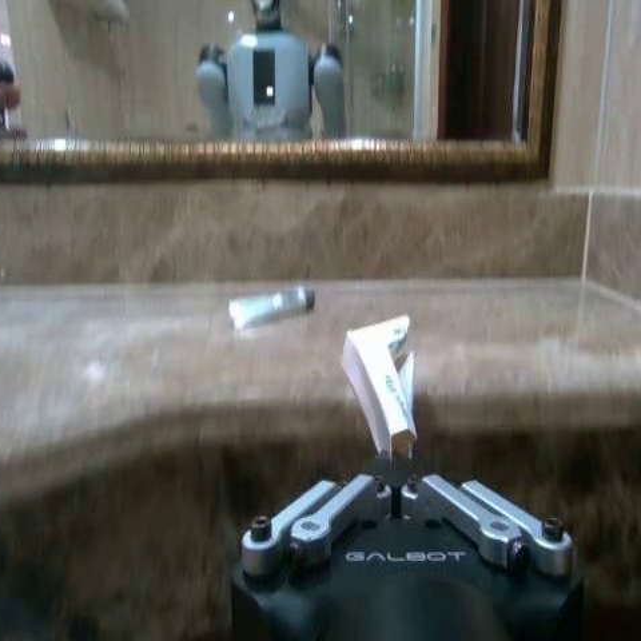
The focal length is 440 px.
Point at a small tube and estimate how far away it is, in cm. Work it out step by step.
Location: (273, 307)
Edge pixels: (230, 316), (314, 299)
Span in pixels = √((314 - 230)² + (316 - 299)²) = 86 px
Actual span ≈ 11.6 cm
Distance from the camera = focal length · actual span / span in pixels = 440 · 11.6 / 86 = 59.3 cm
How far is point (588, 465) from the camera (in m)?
0.423
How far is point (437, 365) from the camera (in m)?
0.443
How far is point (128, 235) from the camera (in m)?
0.724
